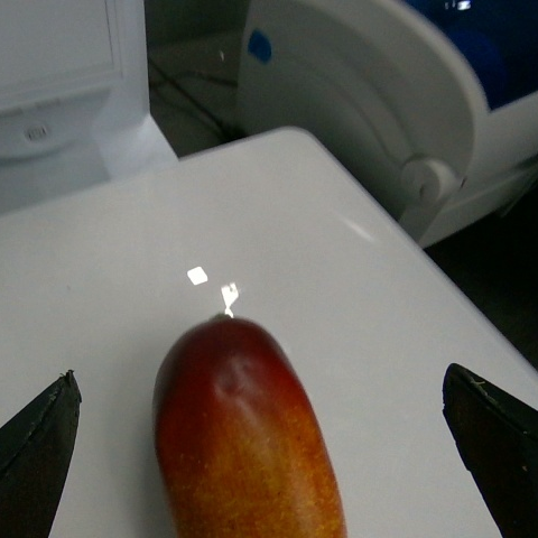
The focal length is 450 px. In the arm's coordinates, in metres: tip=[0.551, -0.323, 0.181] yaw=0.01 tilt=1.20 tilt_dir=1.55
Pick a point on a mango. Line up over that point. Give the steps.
Mango: at (242, 450)
Where the gripper would land: (237, 454)
Error right in the picture ≈ 0.002 m
Error up in the picture ≈ 0.001 m
Picture right, in the arm's axes = (cos(yaw), sin(yaw)) = (cos(0.01), sin(0.01)) = (1.000, 0.010)
Picture up, in the arm's axes = (-sin(yaw), cos(yaw)) = (-0.010, 1.000)
Move = error right × picture right + error up × picture up = 0.002 × (1.000, 0.010) + 0.001 × (-0.010, 1.000) = (0.002, 0.001) m
Goal = tip + move = (0.551, -0.323) + (0.002, 0.001) = (0.553, -0.322) m
Length of the move = √(0.002² + 0.001²) = 0.002 m
Lined up before moving (within 0.02 m)? 0.002 < 0.02, so yes
